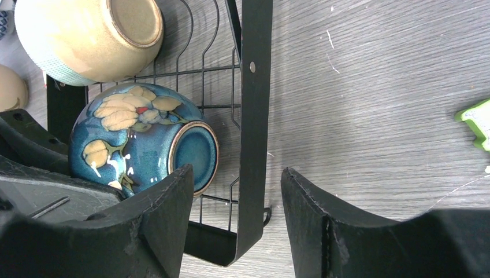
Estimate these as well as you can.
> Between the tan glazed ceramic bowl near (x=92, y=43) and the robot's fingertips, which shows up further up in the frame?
The tan glazed ceramic bowl near (x=92, y=43)
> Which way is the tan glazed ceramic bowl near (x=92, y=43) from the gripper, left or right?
Left
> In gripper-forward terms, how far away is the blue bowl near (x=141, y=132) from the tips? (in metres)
Around 0.032 metres
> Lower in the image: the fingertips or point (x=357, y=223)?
Point (x=357, y=223)
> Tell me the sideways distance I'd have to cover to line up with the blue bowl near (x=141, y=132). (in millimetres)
65 millimetres left
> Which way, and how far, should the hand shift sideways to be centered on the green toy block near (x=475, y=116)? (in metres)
0.147 metres right
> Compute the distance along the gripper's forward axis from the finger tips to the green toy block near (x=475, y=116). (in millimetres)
Around 28 millimetres
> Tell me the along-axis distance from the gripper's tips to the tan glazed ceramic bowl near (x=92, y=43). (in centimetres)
Around 12.3 centimetres
